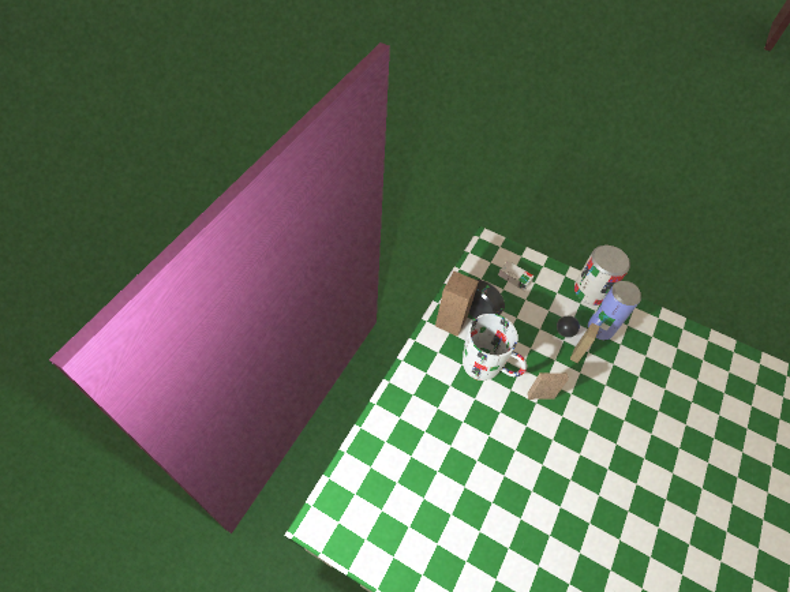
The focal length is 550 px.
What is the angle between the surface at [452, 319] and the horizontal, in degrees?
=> about 90 degrees
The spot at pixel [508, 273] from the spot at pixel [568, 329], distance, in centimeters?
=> about 17 centimeters
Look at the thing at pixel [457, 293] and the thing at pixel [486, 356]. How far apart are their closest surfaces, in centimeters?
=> about 3 centimeters
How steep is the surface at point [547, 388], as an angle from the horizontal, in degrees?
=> about 90 degrees
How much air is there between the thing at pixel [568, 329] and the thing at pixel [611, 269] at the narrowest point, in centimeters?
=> about 6 centimeters
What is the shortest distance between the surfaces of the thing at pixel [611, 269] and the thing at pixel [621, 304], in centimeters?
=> about 3 centimeters
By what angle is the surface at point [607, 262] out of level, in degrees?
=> about 1 degree
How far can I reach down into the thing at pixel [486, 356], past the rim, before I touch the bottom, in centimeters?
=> about 11 centimeters
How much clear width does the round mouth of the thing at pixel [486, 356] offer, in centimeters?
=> about 8 centimeters
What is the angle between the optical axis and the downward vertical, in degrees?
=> about 34 degrees
